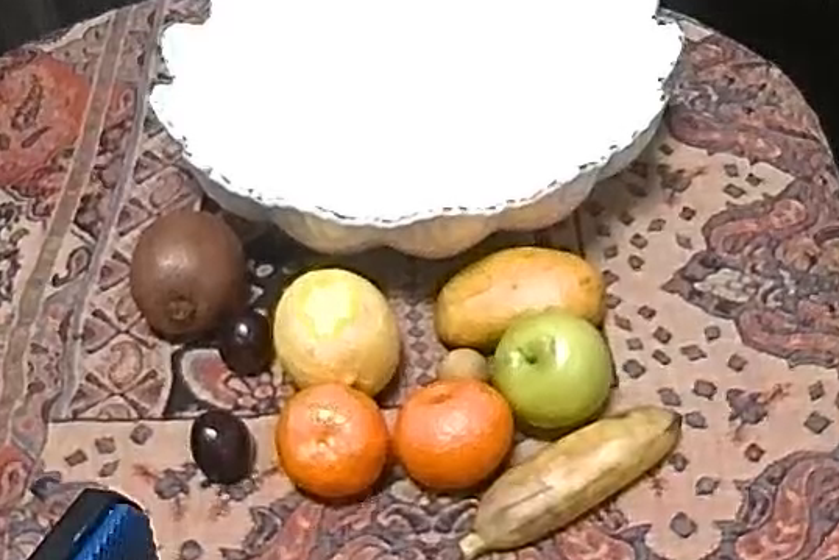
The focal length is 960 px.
the yellow round fruit near (339, 334) span across - 0.053 metres
